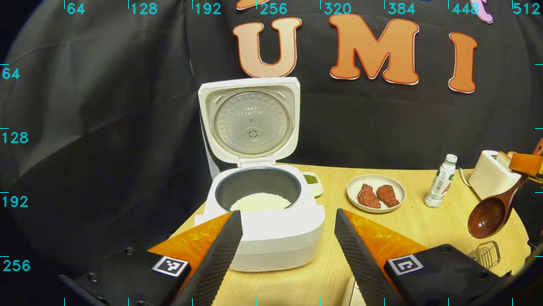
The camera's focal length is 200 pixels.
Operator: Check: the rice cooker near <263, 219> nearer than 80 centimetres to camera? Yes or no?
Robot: Yes
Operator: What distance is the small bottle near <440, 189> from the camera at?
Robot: That's 41.2 centimetres.
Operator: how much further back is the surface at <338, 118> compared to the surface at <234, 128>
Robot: Something like 25.0 centimetres.
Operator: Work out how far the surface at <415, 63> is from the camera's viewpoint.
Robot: It's 50.2 centimetres away.
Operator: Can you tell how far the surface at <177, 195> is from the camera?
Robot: Estimated at 94.2 centimetres.
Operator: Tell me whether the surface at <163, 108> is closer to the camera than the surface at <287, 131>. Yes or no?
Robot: No
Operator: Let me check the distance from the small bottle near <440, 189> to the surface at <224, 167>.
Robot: Somewhere around 110.2 centimetres.
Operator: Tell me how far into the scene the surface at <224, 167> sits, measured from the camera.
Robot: Somewhere near 118.9 centimetres.
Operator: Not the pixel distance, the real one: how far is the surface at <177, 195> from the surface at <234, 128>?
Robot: They're about 69.3 centimetres apart.
